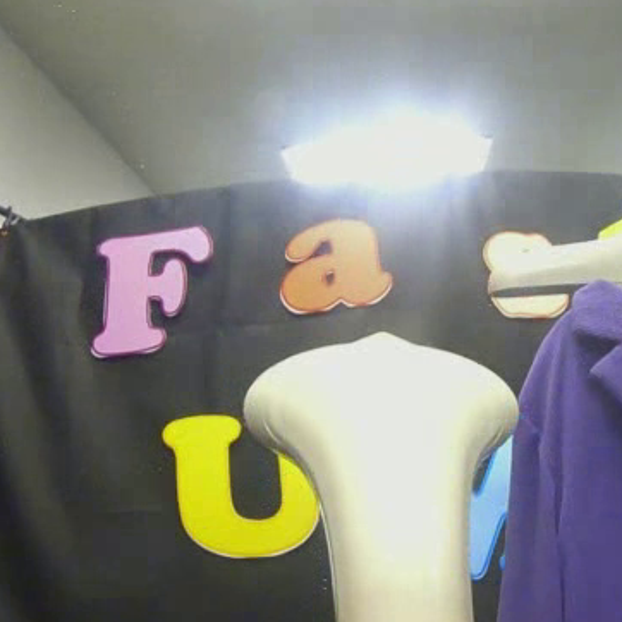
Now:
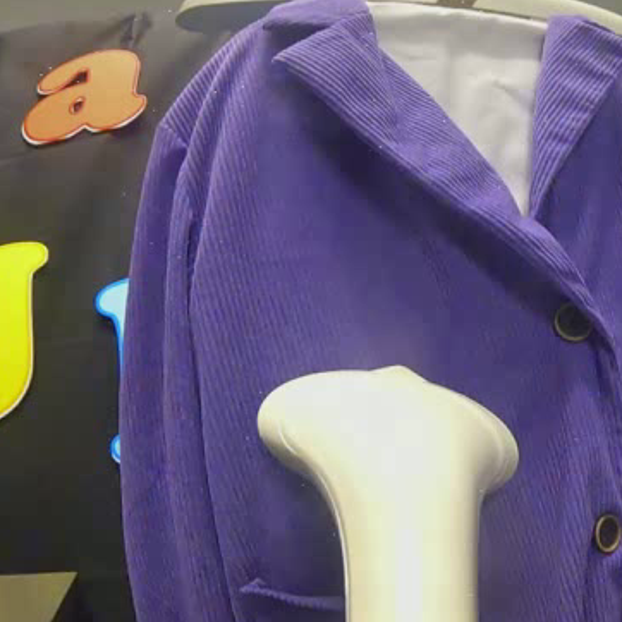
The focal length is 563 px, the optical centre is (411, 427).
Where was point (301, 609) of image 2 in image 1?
out of view
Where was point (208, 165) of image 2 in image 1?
[561, 452]
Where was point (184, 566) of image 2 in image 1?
out of view
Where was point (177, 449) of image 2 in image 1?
[553, 618]
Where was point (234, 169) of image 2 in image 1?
[579, 455]
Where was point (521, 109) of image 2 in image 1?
out of view
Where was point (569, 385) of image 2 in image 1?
out of view
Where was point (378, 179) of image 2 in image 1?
out of view
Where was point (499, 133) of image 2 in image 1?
out of view
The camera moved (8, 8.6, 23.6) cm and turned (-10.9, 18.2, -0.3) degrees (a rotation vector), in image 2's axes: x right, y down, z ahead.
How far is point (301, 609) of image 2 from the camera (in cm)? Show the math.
Same point in image 1: out of view, so can't triangulate
Depth by eye ~ 24.9 cm
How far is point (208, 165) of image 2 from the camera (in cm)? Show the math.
Same point in image 1: (561, 452)
Lens distortion: too large to triangulate
Depth by eye ~ 25.2 cm
